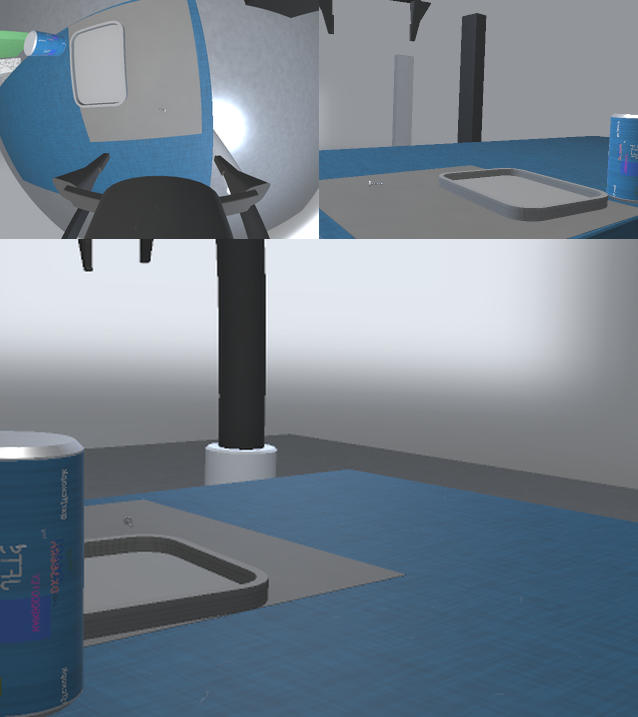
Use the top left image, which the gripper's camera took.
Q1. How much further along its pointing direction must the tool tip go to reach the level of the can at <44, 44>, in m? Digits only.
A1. 0.132

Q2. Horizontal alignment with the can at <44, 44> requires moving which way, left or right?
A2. left

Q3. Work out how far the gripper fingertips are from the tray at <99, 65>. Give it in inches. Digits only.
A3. 11.6

